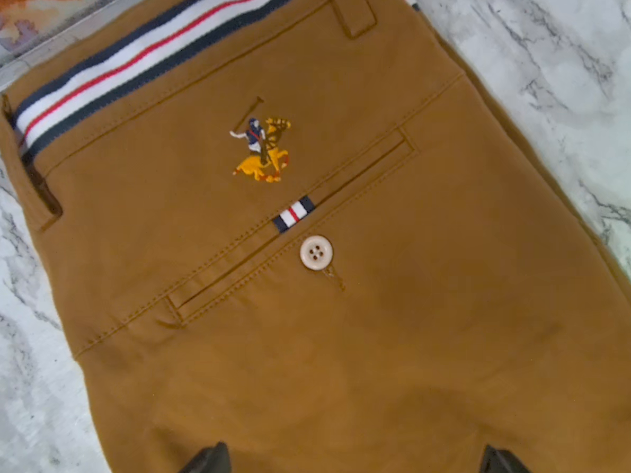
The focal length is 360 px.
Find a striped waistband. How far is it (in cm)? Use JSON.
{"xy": [228, 6], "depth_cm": 19.3}
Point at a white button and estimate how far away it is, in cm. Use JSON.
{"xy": [317, 249], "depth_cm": 18.8}
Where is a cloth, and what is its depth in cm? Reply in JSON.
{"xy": [472, 330], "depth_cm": 19.2}
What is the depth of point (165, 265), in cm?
17.9
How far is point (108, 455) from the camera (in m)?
0.172
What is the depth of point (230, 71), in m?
0.189
